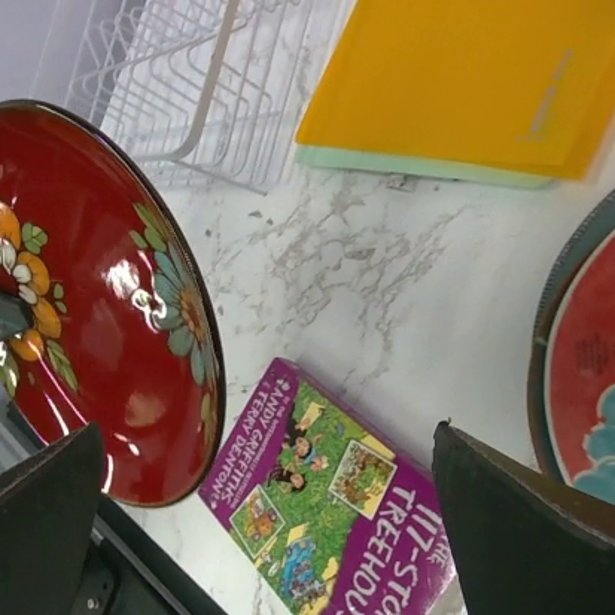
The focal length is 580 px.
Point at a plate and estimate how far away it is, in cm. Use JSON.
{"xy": [60, 224], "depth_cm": 22.0}
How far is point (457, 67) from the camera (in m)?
0.392
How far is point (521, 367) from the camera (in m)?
0.346
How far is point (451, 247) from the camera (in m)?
0.391
